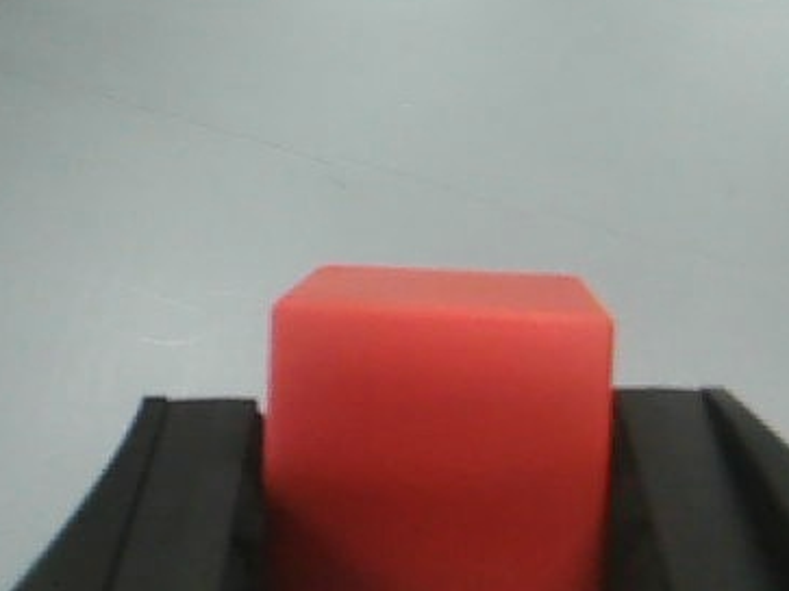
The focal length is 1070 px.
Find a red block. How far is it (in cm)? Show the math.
Position in the image: (440, 429)
Endpoints: (267, 450), (608, 466)
Size in pixels = sqrt((608 - 267)**2 + (466 - 450)**2) = 341 px
Actual size ~ 3.6 cm
Depth = focal length * actual size / size in pixels = 1070 * 3.6 / 341 = 11.3 cm
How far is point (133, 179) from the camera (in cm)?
148.1
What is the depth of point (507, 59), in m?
1.59
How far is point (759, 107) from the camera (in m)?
1.47
